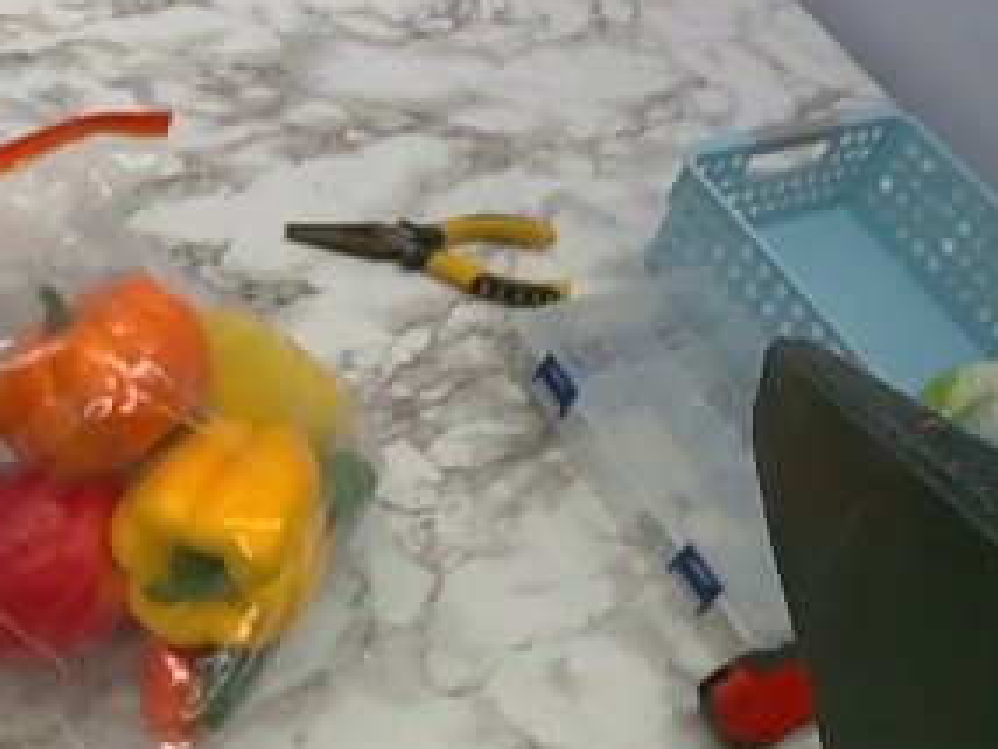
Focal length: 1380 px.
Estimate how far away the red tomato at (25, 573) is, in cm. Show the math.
Actual size: about 6.6 cm
Edges: (19, 475), (31, 657)
Size in the image = sqrt((31 - 19)^2 + (657 - 475)^2) = 182 px
Distance = focal length * actual size / size in the image = 1380 * 6.6 / 182 = 50.0 cm
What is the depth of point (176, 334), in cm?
50.5
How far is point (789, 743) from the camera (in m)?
0.62
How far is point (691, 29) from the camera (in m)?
1.06
